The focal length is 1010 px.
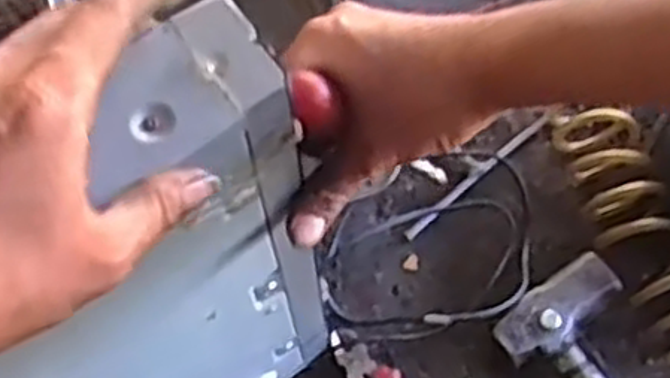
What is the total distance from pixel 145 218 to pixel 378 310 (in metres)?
0.462

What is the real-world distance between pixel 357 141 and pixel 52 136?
0.183 metres

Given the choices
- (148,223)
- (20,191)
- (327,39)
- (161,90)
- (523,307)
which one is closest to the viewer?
(20,191)

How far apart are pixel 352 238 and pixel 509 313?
0.489ft

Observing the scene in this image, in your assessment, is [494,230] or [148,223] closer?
[148,223]

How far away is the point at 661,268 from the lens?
81.1cm

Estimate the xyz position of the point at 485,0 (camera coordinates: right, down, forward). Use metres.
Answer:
(0.143, -0.178, 0.958)

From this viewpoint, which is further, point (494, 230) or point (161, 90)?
point (494, 230)

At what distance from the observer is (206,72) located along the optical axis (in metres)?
0.414

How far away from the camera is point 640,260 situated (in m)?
0.815

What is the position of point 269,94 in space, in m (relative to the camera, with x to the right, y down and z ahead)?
(-0.027, -0.038, 0.415)

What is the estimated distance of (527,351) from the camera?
0.755 meters

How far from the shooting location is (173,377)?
0.783 metres

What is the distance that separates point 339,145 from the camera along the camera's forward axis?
19.33 inches

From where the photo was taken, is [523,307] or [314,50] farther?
[523,307]

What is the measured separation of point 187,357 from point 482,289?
24.1cm

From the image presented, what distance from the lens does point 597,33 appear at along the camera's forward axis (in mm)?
433

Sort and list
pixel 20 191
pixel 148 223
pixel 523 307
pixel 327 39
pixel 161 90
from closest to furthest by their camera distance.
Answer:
1. pixel 20 191
2. pixel 148 223
3. pixel 161 90
4. pixel 327 39
5. pixel 523 307

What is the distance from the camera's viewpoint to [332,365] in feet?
2.598

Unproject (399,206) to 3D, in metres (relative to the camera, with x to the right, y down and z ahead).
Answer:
(0.054, 0.015, 0.851)

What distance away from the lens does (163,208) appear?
0.385m

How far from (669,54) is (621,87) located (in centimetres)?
2.7
